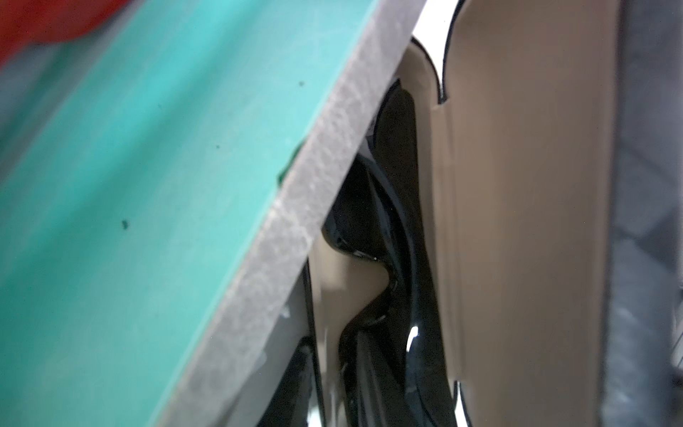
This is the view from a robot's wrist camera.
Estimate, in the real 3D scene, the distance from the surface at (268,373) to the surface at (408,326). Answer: That's roughly 56 mm.
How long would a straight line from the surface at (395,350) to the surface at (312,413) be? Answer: Around 40 mm, point to point.
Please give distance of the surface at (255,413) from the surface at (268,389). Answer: My estimate is 8 mm.
